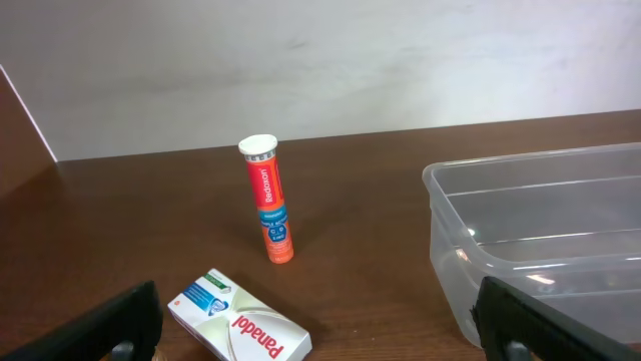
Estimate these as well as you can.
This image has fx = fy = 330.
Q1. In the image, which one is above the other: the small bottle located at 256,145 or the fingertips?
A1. the small bottle located at 256,145

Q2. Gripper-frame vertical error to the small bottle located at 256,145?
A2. down: 2.3 cm

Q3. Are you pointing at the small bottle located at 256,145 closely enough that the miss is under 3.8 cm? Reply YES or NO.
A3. NO

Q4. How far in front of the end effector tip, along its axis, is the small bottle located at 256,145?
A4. approx. 19.3 cm

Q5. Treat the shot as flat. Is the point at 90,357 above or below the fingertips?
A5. below

